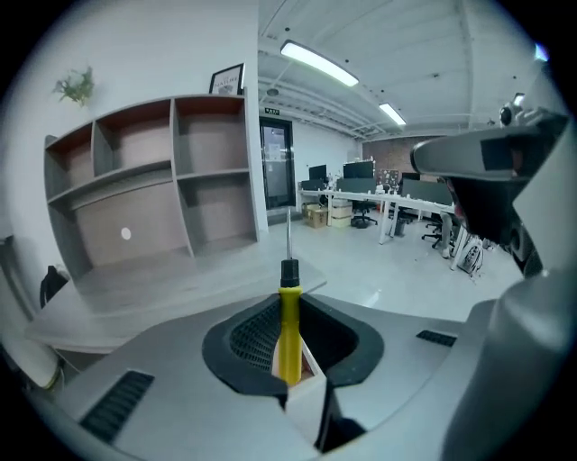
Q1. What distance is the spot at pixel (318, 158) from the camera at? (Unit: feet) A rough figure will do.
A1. 13

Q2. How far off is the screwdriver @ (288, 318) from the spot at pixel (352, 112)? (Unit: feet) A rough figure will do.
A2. 14

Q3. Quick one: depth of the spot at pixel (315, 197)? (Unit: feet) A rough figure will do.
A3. 13

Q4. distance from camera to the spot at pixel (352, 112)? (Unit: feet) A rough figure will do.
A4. 9

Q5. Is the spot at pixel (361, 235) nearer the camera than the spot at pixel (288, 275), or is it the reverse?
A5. spot at pixel (288, 275)

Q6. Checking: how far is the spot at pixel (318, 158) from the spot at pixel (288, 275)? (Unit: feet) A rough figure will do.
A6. 15

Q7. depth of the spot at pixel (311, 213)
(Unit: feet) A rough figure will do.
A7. 10

